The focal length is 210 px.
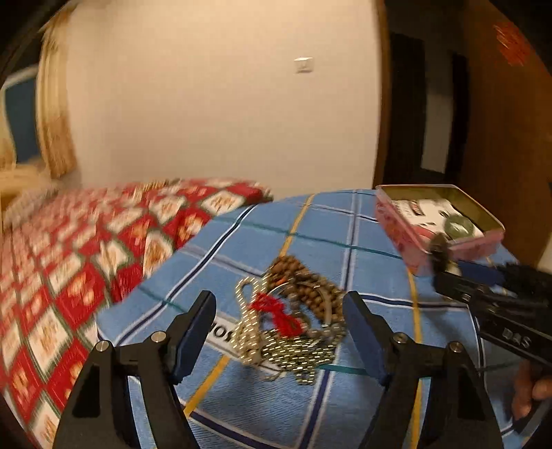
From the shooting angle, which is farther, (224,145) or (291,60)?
(224,145)

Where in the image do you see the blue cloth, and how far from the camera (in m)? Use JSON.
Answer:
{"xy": [331, 235], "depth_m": 0.275}

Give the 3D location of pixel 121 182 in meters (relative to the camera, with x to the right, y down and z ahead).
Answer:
(-1.603, -0.577, 1.678)

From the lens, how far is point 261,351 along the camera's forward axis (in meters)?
0.149

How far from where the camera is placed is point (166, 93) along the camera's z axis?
1124 mm

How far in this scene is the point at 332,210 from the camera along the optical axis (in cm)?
32.4

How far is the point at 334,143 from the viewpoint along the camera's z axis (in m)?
1.168

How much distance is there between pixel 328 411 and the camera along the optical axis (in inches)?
4.21

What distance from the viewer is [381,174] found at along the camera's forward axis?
1.209 m

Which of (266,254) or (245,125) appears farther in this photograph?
(245,125)

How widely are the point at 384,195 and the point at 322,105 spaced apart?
1063 millimetres

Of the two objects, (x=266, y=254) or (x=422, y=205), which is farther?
(x=422, y=205)

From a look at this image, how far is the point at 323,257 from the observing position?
0.245 metres

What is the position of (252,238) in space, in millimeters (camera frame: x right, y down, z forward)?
(-33, 0, 271)

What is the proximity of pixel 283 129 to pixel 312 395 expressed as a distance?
132.0 centimetres

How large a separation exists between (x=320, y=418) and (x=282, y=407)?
0.091ft

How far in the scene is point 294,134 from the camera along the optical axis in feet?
3.906

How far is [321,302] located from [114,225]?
1.316 feet
